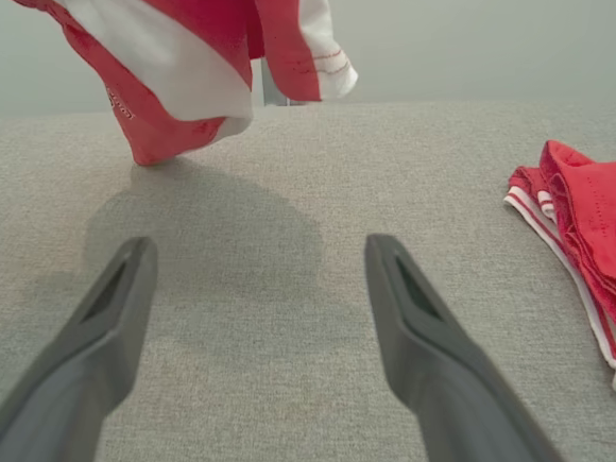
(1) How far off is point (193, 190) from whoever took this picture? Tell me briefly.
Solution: Estimated at 37.3 centimetres.
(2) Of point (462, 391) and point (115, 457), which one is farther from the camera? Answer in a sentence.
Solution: Point (115, 457) is deeper.
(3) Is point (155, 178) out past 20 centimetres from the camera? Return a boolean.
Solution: true
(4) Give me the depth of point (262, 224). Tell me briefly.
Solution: Maybe 34.1 centimetres.
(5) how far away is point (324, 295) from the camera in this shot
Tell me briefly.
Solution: About 29.3 centimetres from the camera.
